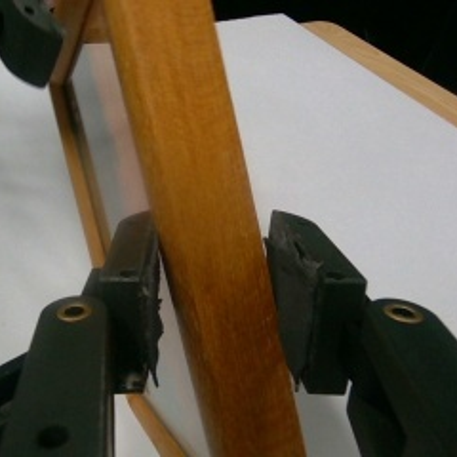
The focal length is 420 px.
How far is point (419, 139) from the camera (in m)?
0.371
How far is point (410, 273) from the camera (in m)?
0.265
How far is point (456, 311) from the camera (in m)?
0.246
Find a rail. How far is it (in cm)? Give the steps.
Location: (198, 208)
Endpoints: (160, 238), (255, 217)
Size in pixels = sqrt((255 - 160)^2 + (238 - 217)^2) = 97 px
Real size ≈ 2.1 cm
Distance = focal length * real size / size in pixels = 420 * 2.1 / 97 = 9.1 cm
